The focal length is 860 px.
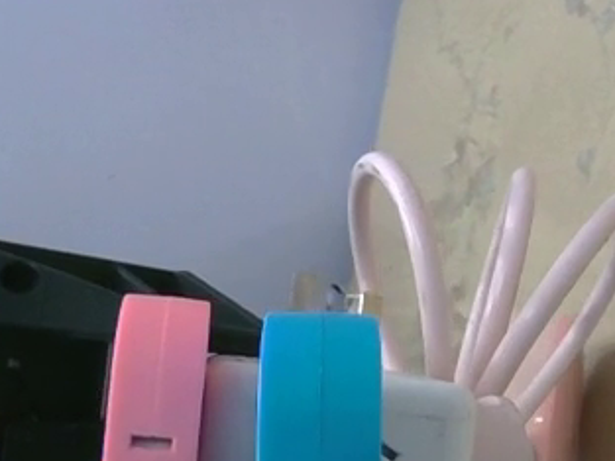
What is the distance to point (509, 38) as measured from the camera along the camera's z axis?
1.715 ft

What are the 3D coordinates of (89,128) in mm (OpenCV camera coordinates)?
(-178, -82, 716)

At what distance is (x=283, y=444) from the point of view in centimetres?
10.9

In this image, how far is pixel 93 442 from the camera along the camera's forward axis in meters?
0.22

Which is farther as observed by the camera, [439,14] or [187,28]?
[187,28]

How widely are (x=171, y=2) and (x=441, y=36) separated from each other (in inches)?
8.77

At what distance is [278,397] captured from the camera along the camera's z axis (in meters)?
0.11

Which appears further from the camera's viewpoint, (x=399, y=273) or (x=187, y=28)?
(x=187, y=28)

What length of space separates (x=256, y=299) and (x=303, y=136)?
15.0 cm

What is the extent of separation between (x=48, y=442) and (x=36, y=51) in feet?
1.78

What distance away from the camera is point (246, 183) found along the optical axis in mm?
747

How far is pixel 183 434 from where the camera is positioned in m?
0.15

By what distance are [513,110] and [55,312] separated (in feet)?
1.18

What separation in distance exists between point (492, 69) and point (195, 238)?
0.32 meters

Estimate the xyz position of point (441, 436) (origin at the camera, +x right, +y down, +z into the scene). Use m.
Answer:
(0.029, 0.045, 0.182)

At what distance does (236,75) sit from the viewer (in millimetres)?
728

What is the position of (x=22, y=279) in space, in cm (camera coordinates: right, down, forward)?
(-6.9, 1.2, 20.8)

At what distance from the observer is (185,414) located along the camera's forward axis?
153mm

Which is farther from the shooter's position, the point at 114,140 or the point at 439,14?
the point at 114,140

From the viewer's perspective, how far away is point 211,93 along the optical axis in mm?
727

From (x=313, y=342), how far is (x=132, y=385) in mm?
53
